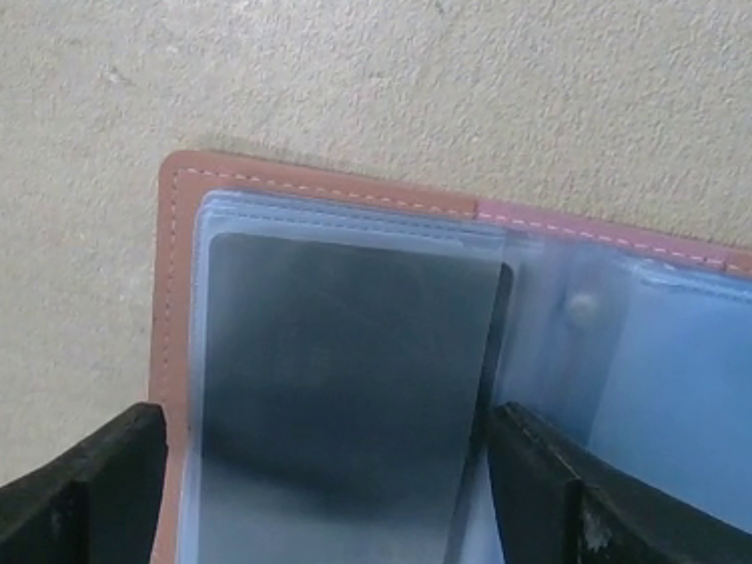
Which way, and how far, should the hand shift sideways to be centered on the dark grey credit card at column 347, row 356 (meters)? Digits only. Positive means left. -0.004
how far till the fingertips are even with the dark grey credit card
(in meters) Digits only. 0.009
